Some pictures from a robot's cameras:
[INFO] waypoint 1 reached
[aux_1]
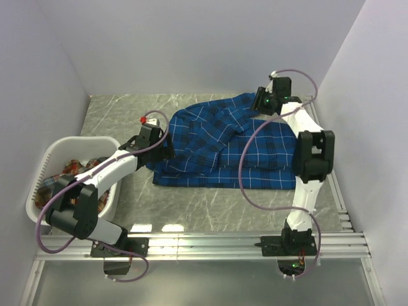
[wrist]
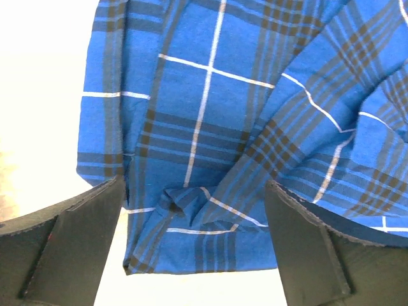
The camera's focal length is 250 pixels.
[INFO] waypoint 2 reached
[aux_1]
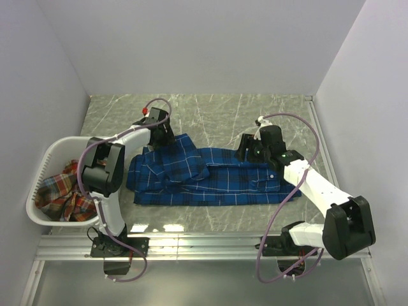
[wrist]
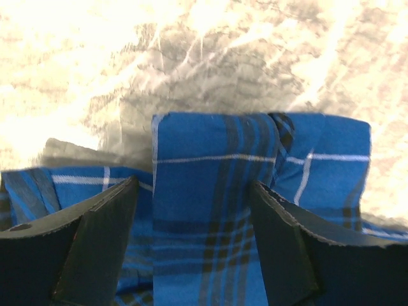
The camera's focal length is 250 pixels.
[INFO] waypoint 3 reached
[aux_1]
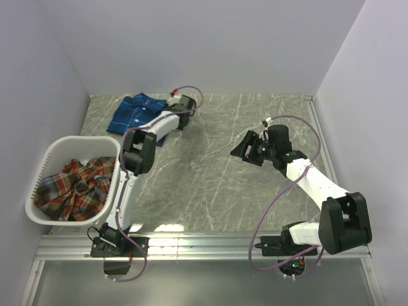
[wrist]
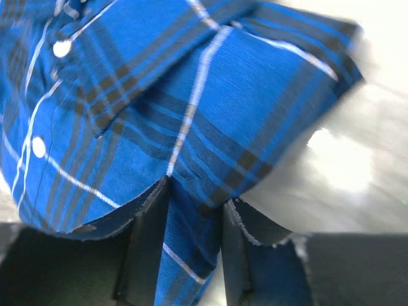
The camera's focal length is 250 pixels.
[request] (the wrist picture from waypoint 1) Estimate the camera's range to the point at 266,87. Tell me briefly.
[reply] It's roughly 0.213 m from the lens.
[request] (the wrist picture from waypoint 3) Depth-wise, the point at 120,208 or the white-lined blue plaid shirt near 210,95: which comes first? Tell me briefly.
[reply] The point at 120,208 is nearer the lens.
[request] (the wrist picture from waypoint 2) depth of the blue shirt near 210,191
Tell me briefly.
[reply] Around 0.143 m.
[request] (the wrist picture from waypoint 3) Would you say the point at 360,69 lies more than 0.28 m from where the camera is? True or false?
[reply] False
